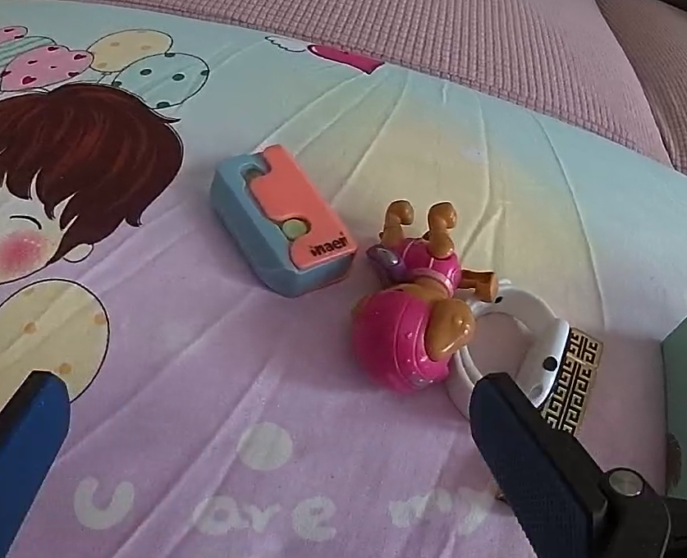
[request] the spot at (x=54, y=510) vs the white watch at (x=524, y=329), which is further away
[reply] The white watch at (x=524, y=329)
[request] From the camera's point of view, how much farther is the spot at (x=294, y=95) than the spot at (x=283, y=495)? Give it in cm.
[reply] 11.6 centimetres
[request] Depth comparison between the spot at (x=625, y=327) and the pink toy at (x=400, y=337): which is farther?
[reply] The spot at (x=625, y=327)
